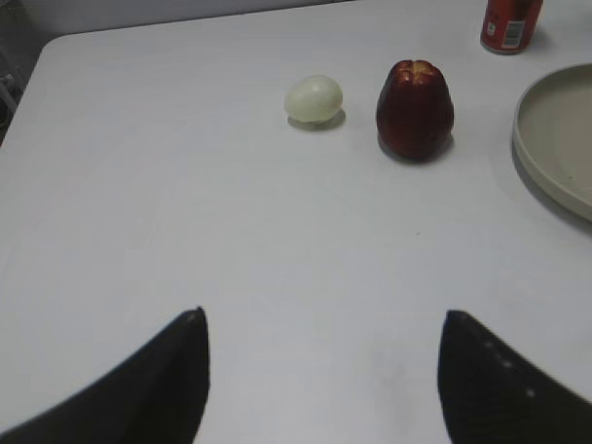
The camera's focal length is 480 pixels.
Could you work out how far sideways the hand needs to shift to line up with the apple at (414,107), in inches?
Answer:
Estimate: 3.1 inches right.
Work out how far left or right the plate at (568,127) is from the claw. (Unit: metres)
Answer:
It comes to 0.223 metres right.
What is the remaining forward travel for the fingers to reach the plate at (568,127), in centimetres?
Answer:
It's 32.9 centimetres.
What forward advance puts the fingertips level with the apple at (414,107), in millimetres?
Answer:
Around 287 millimetres to go.
